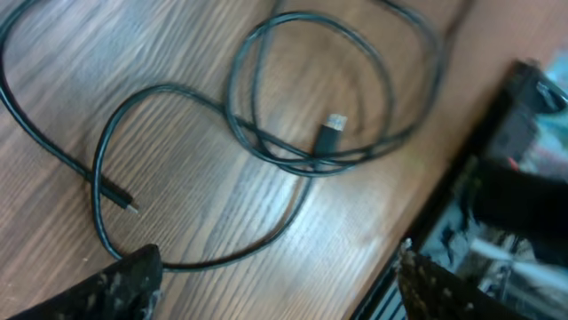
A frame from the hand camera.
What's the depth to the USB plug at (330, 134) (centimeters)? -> Estimated at 24.0 cm.
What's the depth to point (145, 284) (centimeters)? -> Estimated at 8.4 cm.
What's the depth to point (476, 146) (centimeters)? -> Estimated at 30.3 cm.
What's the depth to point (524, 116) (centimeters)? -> Estimated at 30.7 cm.
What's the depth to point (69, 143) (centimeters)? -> Estimated at 16.9 cm.
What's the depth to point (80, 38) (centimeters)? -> Estimated at 16.0 cm.
